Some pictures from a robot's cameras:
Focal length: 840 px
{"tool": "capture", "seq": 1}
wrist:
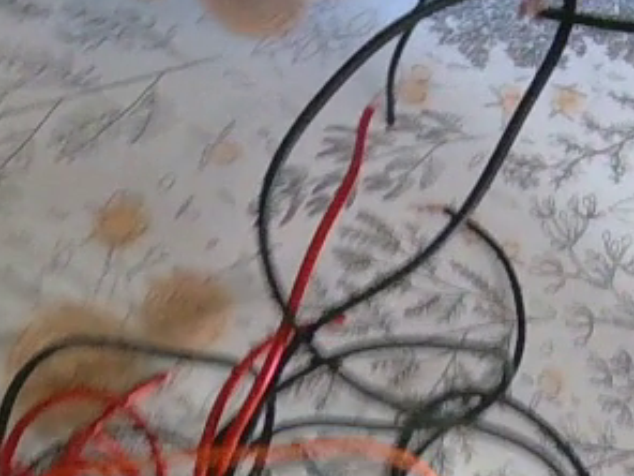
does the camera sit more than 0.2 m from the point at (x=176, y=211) Yes.
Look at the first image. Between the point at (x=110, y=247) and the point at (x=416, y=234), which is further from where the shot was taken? The point at (x=416, y=234) lies farther out.
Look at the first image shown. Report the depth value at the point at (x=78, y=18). Approximately 0.312 m.
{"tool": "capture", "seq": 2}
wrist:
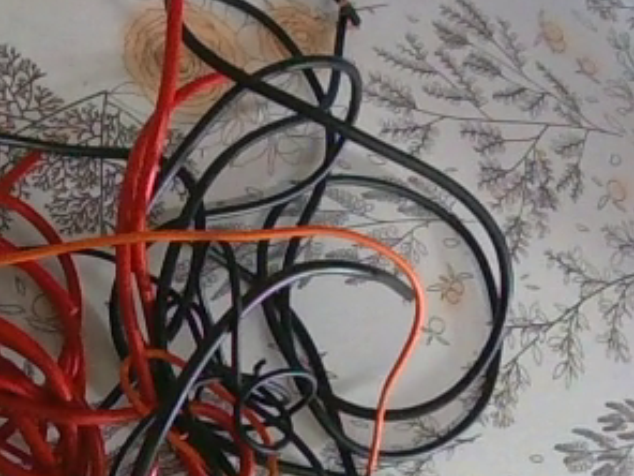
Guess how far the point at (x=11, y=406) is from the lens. Close to 0.167 m.
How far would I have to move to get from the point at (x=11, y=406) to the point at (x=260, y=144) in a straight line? ~0.120 m
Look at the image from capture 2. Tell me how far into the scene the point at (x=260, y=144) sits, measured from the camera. The camera is 0.260 m from the point at (x=260, y=144).
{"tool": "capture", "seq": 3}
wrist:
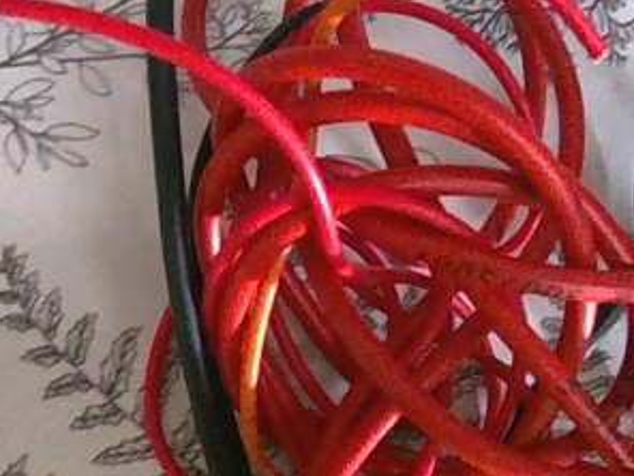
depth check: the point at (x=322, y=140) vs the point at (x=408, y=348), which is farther The point at (x=322, y=140) lies farther out.
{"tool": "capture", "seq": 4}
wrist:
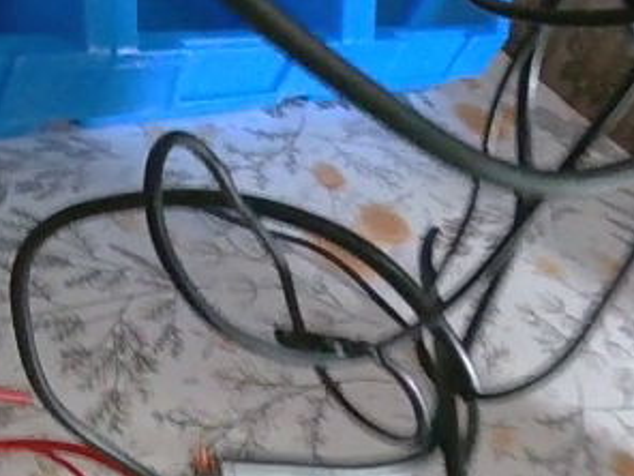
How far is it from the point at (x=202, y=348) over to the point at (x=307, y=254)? Around 0.087 m.
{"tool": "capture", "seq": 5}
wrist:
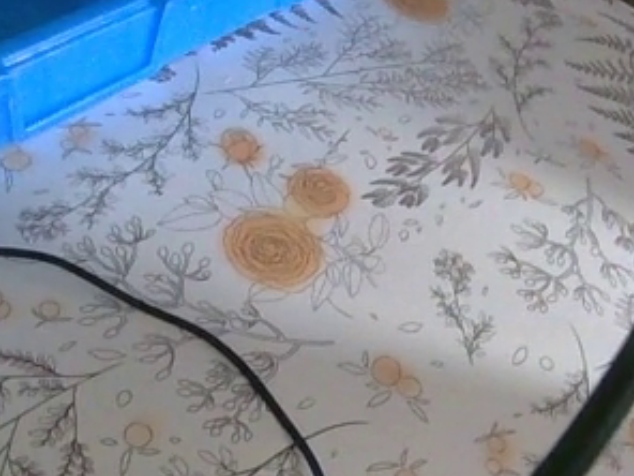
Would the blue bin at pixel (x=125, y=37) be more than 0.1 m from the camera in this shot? Yes.
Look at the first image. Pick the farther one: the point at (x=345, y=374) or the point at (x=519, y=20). The point at (x=519, y=20) is farther.
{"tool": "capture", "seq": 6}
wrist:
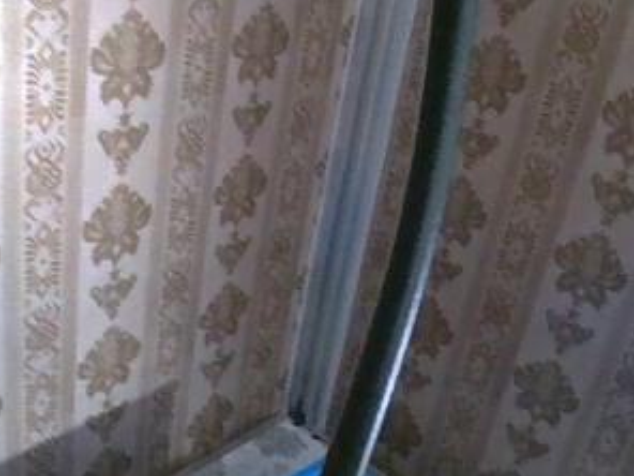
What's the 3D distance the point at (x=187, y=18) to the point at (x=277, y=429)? Approximately 0.499 m.
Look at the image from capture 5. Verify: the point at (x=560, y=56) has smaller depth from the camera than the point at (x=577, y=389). No.
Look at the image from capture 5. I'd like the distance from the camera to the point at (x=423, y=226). 0.359 m from the camera.
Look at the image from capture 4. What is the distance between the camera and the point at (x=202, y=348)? Approximately 0.312 m.
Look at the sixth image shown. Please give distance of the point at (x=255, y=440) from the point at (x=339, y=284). About 0.200 m, straight-line.
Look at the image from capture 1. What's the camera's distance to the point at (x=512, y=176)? It's 0.349 m away.
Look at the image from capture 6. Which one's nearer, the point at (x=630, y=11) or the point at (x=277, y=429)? That's the point at (x=630, y=11).
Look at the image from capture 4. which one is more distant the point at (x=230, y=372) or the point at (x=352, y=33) The point at (x=352, y=33) is further away.
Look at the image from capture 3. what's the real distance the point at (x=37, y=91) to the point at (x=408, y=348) Close to 0.057 m.
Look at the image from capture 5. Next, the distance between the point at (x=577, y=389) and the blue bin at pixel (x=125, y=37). They're about 0.218 m apart.
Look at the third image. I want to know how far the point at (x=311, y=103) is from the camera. That's 0.090 m.
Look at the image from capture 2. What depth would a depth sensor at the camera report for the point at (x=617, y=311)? Maybe 0.303 m.
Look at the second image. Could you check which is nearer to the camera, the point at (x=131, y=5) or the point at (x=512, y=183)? The point at (x=131, y=5) is nearer the lens.
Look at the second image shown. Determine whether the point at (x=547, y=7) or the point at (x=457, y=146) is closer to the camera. The closer one is the point at (x=457, y=146).
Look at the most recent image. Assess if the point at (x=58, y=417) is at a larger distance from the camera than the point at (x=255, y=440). No.
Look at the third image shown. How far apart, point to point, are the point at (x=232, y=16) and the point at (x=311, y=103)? 0.032 m
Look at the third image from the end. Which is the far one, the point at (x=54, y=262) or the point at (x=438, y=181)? I'd go with the point at (x=438, y=181).
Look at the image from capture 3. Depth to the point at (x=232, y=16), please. Estimated at 0.115 m.
